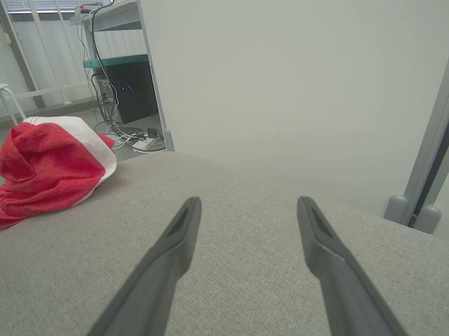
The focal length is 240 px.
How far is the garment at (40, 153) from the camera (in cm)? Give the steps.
Actual size ≈ 14.9 cm
Edges: (29, 117), (59, 210)
Apparent size = √((59 − 29)² + (210 − 117)²) = 98 px
Depth = focal length × actual size / apparent size = 240 × 14.9 / 98 = 36.5 cm
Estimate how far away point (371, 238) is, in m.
0.293
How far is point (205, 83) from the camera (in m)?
0.847
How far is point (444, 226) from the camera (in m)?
0.548
